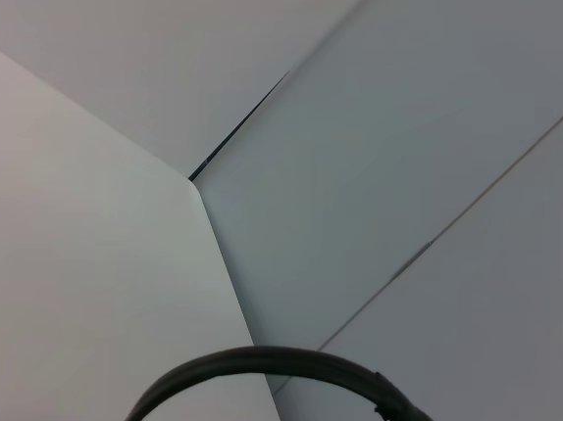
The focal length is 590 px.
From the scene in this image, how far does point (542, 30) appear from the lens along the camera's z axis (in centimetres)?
55.0

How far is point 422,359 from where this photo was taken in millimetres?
480

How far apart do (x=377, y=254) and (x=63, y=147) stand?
34.3 centimetres

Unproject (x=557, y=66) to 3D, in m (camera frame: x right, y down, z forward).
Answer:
(0.242, -0.127, 0.521)

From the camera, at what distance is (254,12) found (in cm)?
75.6

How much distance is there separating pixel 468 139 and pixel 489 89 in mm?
55

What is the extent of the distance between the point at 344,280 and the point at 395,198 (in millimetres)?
95

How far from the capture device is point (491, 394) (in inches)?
16.88

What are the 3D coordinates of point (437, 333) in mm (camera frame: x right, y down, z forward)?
(126, 99, 481)

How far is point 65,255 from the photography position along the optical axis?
0.48m

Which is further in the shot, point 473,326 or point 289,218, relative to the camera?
point 289,218

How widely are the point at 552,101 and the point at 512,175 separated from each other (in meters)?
0.07

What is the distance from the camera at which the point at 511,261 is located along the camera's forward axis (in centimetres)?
46.5

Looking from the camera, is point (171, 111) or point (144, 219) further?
point (171, 111)

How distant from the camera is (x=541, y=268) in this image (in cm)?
44.6

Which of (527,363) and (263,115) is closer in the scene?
(527,363)

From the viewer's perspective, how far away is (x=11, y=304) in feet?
1.28
